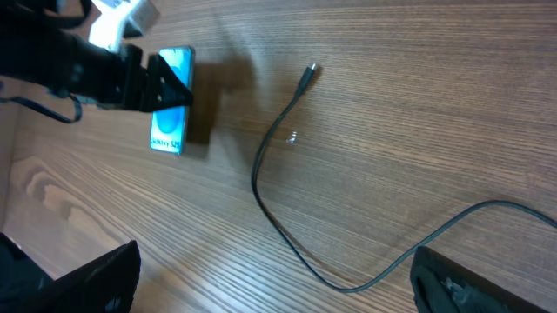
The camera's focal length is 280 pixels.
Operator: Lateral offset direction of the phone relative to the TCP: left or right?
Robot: The answer is left.
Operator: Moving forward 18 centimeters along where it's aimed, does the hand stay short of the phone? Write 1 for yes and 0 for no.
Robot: 1
